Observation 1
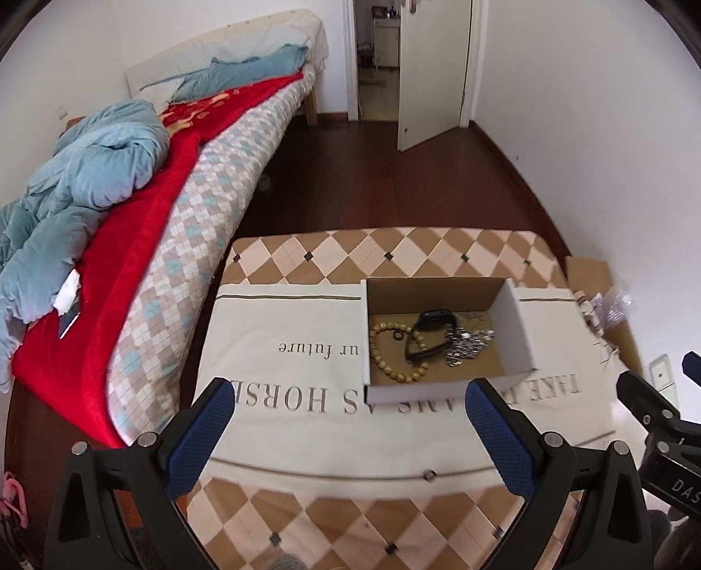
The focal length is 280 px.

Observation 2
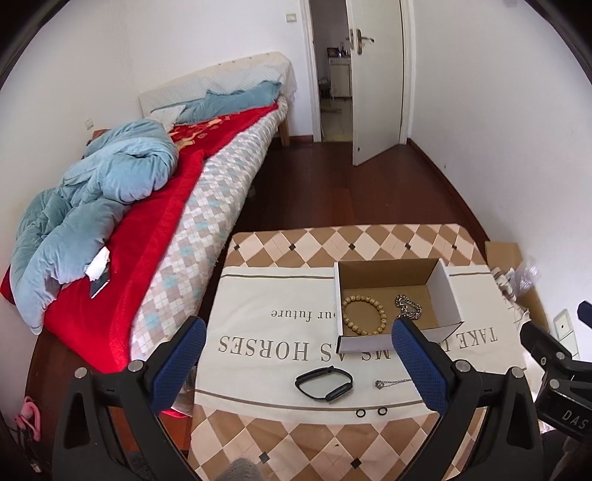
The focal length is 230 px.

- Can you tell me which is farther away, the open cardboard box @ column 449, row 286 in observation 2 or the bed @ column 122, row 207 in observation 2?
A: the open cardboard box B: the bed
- B
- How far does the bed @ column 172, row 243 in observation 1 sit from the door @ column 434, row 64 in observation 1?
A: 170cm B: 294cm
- A
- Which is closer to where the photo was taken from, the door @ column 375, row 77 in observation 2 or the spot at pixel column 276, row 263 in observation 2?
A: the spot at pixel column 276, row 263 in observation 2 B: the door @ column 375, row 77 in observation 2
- A
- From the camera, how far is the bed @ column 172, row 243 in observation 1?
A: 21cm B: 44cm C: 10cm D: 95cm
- B
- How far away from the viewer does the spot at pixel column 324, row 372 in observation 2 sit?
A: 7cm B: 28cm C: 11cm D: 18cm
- B
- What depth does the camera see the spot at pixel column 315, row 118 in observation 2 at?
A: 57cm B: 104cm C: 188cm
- C
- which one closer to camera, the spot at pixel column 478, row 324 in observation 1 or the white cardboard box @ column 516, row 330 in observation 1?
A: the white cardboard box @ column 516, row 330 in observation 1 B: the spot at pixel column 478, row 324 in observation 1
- A
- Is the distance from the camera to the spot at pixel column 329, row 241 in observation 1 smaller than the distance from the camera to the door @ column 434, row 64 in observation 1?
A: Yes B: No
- A
